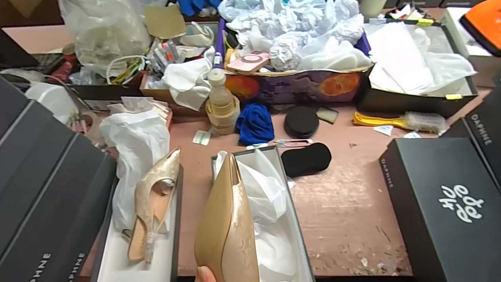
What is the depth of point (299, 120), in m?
0.602
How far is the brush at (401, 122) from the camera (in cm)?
61.7
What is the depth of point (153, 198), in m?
0.473
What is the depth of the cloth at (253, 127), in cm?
62.0
